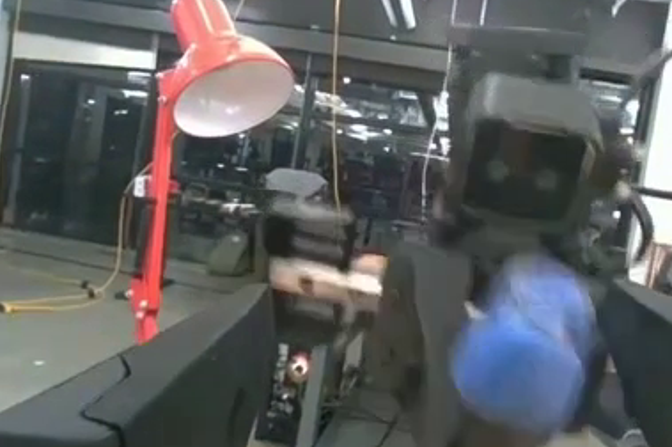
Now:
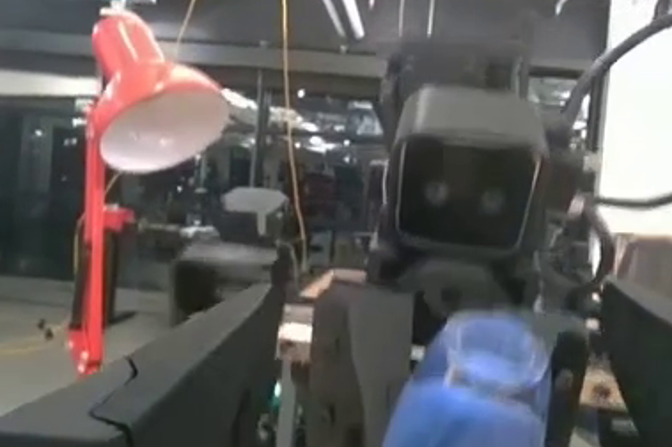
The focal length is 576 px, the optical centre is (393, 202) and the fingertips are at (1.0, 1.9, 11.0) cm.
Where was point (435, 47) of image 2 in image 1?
[501, 36]
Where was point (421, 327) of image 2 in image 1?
[475, 285]
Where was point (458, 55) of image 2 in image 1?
[522, 47]
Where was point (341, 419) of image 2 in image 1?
[400, 360]
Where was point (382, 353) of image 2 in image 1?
[441, 303]
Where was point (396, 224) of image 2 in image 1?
[460, 196]
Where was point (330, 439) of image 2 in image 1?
[388, 378]
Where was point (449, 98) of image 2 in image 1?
[513, 85]
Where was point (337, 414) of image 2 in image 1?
[396, 356]
